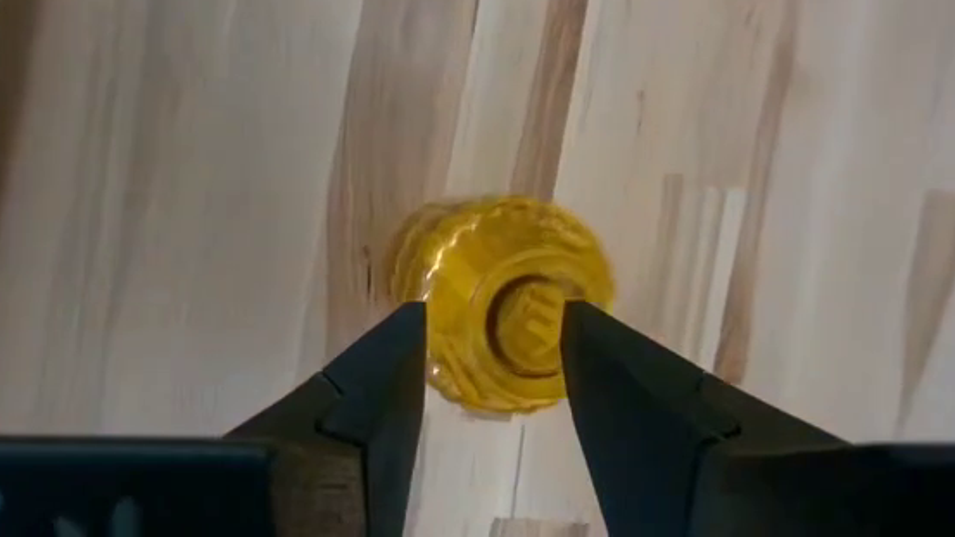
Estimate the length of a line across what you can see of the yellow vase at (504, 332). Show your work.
Real span ~ 5.4 cm
Edge pixels: (493, 199), (511, 411)
Apparent span = sqrt((511 - 493)**2 + (411 - 199)**2) = 213 px
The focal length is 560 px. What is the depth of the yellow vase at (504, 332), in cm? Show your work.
Distance from the camera = focal length * real span / apparent span = 560 * 5.4 / 213 = 14.2 cm
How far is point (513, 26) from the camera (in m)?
0.224
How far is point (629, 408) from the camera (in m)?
0.076
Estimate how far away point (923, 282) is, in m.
0.266
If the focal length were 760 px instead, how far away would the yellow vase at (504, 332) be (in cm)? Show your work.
Distance from the camera = focal length * real span / apparent span = 760 * 5.4 / 213 = 19.3 cm
